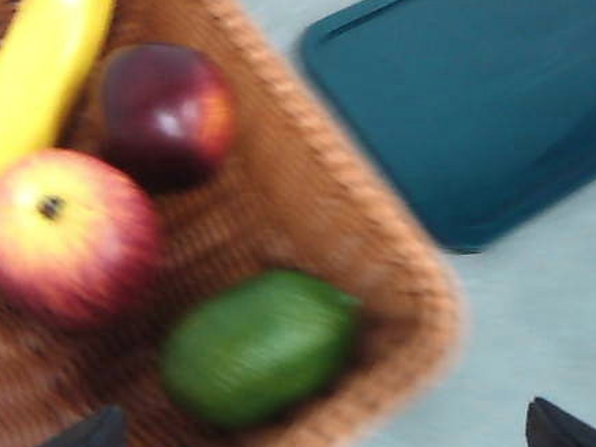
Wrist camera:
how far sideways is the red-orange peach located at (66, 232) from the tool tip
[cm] left by 10.4
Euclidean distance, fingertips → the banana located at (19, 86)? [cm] 25.6
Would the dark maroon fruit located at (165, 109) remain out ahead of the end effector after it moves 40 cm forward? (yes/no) no
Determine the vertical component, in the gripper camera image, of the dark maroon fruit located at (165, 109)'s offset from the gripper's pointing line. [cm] up by 4.1
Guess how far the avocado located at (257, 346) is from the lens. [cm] 24.4
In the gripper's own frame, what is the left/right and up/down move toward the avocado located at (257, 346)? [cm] left by 2.9, down by 4.3
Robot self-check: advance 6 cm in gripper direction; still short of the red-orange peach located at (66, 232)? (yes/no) yes
